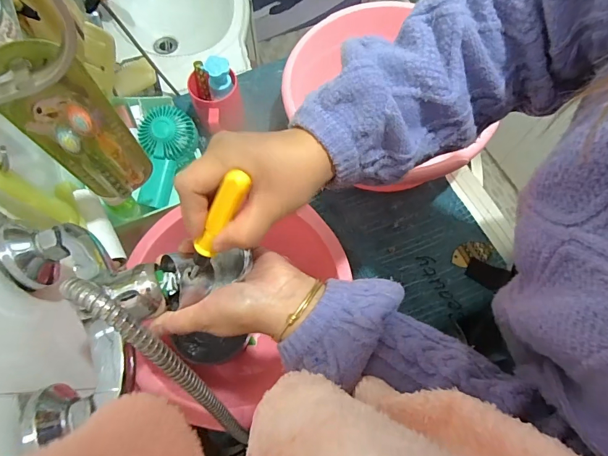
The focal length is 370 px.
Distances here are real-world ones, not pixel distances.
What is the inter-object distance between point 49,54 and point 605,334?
37.1 centimetres

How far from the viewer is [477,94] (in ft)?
0.922

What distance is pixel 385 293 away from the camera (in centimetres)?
27.5

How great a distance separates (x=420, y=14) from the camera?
271mm

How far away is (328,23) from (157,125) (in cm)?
32.8

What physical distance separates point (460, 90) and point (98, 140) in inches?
12.16

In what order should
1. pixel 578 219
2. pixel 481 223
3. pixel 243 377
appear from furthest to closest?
pixel 481 223 → pixel 243 377 → pixel 578 219

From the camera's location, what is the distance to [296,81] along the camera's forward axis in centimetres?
61.0

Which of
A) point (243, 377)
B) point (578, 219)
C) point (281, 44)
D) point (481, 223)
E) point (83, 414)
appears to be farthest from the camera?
point (281, 44)

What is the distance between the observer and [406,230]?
61.8 centimetres

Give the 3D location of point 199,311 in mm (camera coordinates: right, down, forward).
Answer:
(-81, 64, 285)

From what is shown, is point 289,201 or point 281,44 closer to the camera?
point 289,201

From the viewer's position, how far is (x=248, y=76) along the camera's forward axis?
0.725 m

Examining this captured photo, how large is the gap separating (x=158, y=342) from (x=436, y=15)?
302 millimetres

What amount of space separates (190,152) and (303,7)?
1.731 meters

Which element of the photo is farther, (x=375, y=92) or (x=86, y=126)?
(x=86, y=126)

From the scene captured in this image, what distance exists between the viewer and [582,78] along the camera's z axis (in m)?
0.274

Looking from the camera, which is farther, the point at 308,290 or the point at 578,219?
the point at 308,290

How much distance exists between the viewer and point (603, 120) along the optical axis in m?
0.194

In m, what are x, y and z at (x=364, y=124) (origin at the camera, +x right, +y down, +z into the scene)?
(0.041, -0.070, 0.250)

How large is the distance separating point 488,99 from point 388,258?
13.49 inches

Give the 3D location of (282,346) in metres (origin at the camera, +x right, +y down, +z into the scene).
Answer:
(-0.016, 0.088, 0.273)

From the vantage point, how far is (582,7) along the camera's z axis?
0.745 ft
